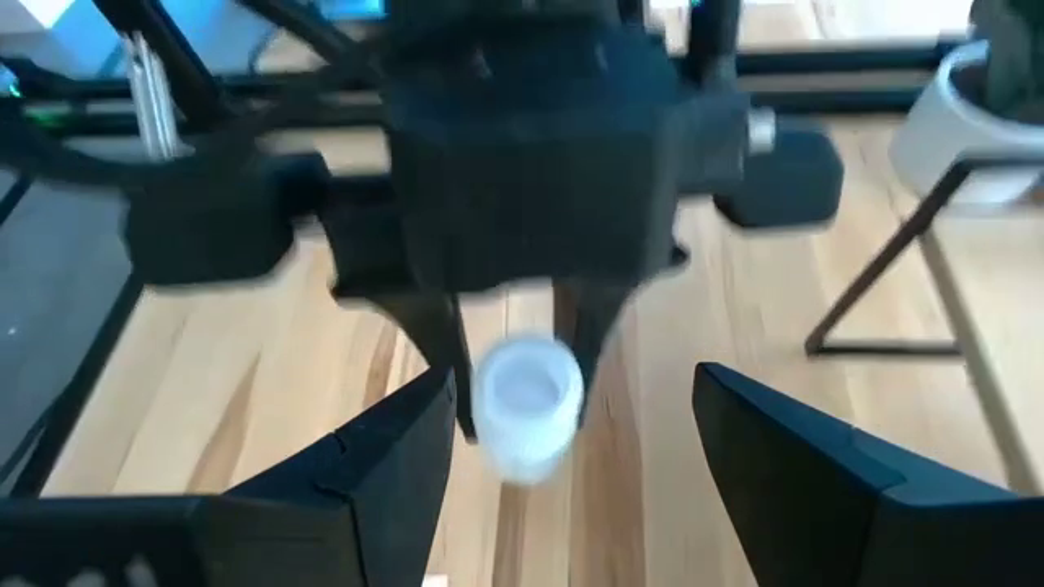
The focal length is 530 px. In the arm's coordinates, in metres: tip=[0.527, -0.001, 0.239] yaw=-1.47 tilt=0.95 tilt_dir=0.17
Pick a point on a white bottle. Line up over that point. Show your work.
White bottle: at (527, 400)
Spot straight below the gripper: (591, 553)
Gap right in the picture ≈ -0.017 m
Gap up in the picture ≈ 0.014 m
Picture right, in the arm's axes = (cos(yaw), sin(yaw)) = (cos(-1.47), sin(-1.47)) = (0.101, -0.995)
Picture up, in the arm's axes = (-sin(yaw), cos(yaw)) = (0.995, 0.101)
Move = gap right * picture right + gap up * picture up = -0.017 * (0.101, -0.995) + 0.014 * (0.995, 0.101) = (0.012, 0.018) m
Goal = tip + move = (0.527, -0.001) + (0.012, 0.018) = (0.539, 0.017) m
Length of the move = sqrt(0.012^2 + 0.018^2) = 0.022 m
Lined up before the move (within 0.02 m)? 0.022 >= 0.02, so no
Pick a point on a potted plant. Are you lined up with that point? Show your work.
Potted plant: at (976, 114)
Spot straight below the gripper: (591, 553)
Gap right in the picture ≈ 0.279 m
Gap up in the picture ≈ 0.259 m
Picture right, in the arm's axes = (cos(yaw), sin(yaw)) = (cos(-1.47), sin(-1.47)) = (0.101, -0.995)
Picture up, in the arm's axes = (-sin(yaw), cos(yaw)) = (0.995, 0.101)
Move = gap right * picture right + gap up * picture up = 0.279 * (0.101, -0.995) + 0.259 * (0.995, 0.101) = (0.286, -0.251) m
Goal = tip + move = (0.527, -0.001) + (0.286, -0.251) = (0.813, -0.252) m
Length of the move = sqrt(0.286^2 + (-0.251)^2) = 0.381 m
Lined up (within 0.02 m)? 0.381 >= 0.02, so no
